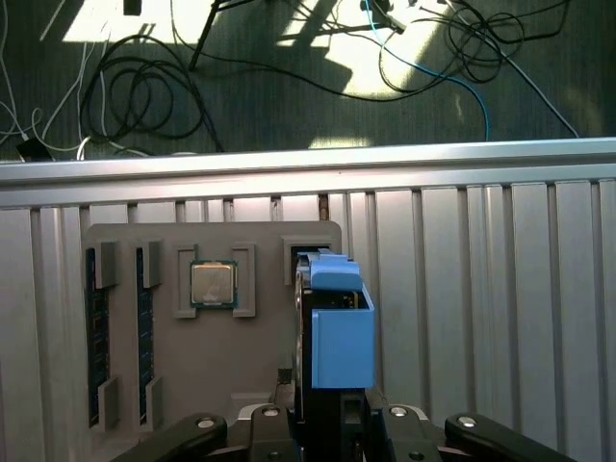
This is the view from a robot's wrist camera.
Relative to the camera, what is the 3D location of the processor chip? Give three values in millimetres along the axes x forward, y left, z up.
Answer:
[298, 74, -38]
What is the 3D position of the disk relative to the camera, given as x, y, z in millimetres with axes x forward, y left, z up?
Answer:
[110, -8, -27]
